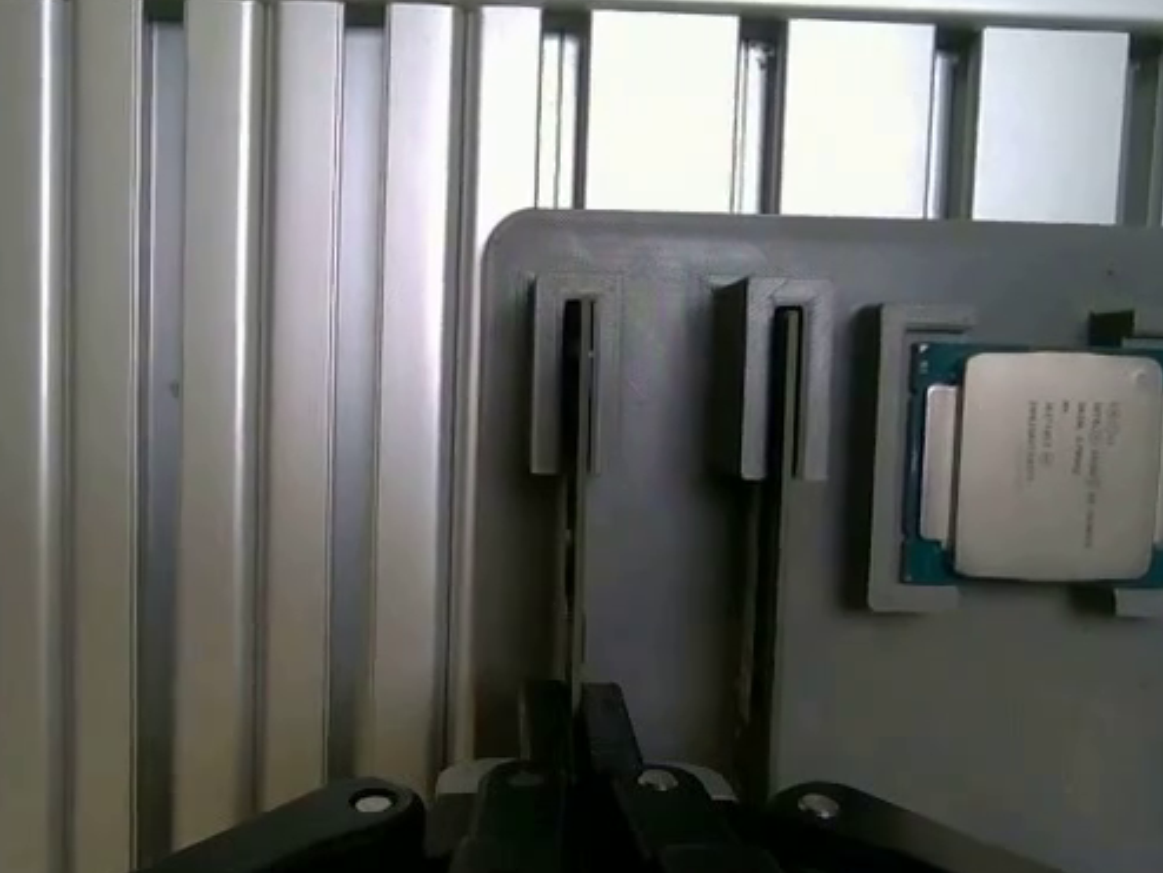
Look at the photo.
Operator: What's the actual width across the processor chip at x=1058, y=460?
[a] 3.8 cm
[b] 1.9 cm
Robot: [a]
